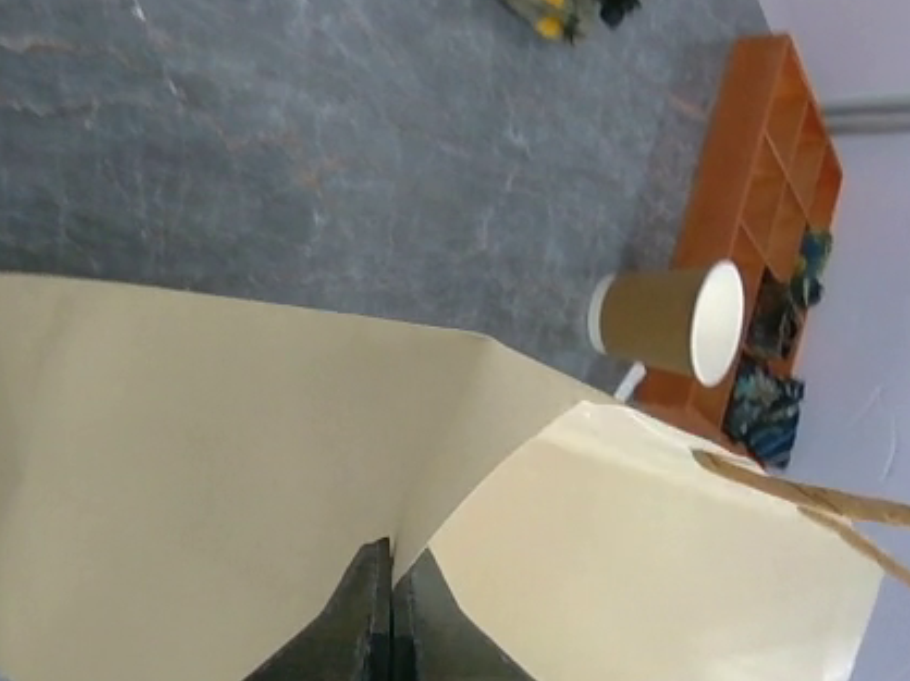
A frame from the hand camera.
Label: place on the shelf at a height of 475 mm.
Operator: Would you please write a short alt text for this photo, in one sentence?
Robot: A gripper holds the edge of a paper bag above a grey marbled surface, with a paper cup and a wooden organiser nearby.
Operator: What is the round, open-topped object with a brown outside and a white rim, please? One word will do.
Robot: Cup
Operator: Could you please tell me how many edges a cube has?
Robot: Twelve edges
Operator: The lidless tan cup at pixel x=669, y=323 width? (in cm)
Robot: 7.3 cm
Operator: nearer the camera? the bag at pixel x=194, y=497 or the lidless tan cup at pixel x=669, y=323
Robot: the bag
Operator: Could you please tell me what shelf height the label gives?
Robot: The label gives a shelf height of 475 mm.
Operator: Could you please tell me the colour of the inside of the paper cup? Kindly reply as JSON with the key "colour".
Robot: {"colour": "white"}
